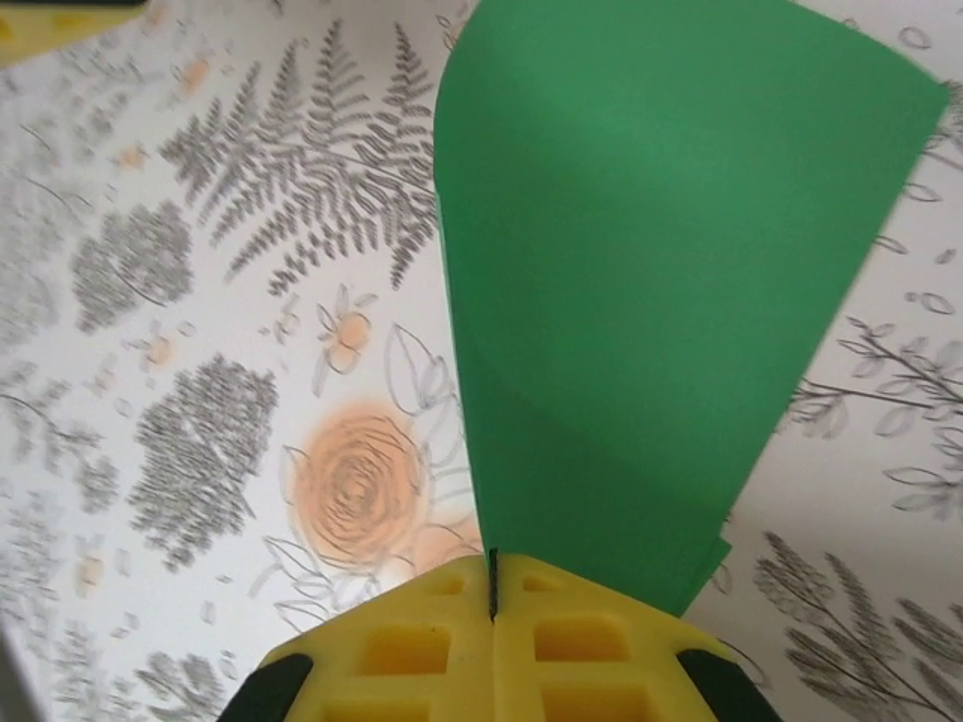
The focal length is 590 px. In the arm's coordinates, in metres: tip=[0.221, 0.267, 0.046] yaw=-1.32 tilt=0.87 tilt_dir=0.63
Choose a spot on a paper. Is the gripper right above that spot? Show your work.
Paper: at (667, 194)
Where the gripper would land: (558, 581)
Error right in the image ≈ 0.033 m
Error up in the image ≈ 0.082 m
Image right, in the arm's axes = (cos(yaw), sin(yaw)) = (cos(-1.32), sin(-1.32)) = (0.248, -0.969)
Image up, in the arm's axes = (-sin(yaw), cos(yaw)) = (0.969, 0.248)
Move = error right × image right + error up × image up = 0.033 × (0.248, -0.969) + 0.082 × (0.969, 0.248) = (0.088, -0.012) m
Goal = tip + move = (0.221, 0.267) + (0.088, -0.012) = (0.309, 0.255) m
Distance to move = √(0.088² + (-0.012)²) = 0.089 m
Lined up (within 0.02 m)? 0.089 ≥ 0.02, so no
